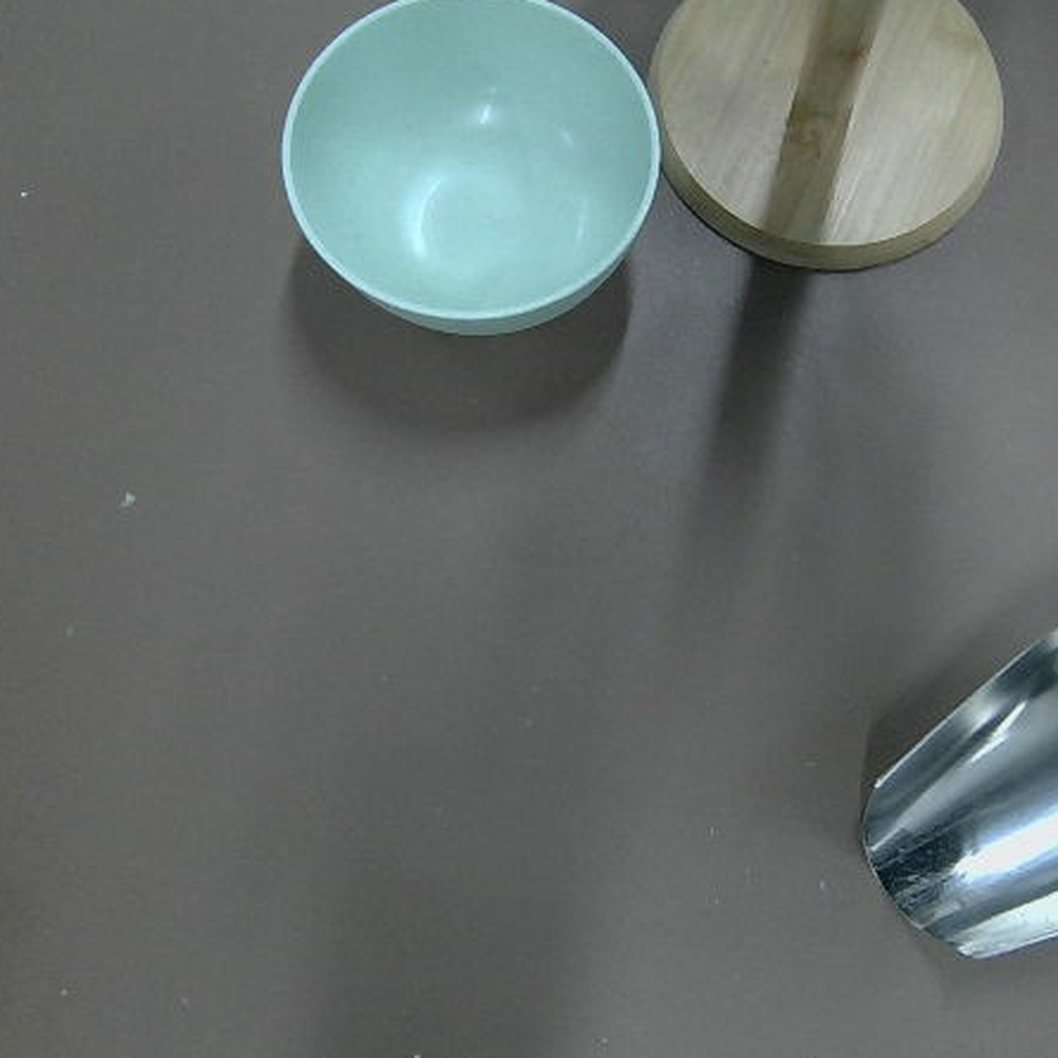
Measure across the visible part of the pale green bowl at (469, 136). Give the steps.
Real span ≈ 13.1 cm
Opposite edges: (305, 74), (633, 238)
Apparent span = √((633 - 305)² + (238 - 74)²) = 367 px
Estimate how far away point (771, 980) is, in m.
0.388
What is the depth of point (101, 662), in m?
0.401
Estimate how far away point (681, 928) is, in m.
0.390
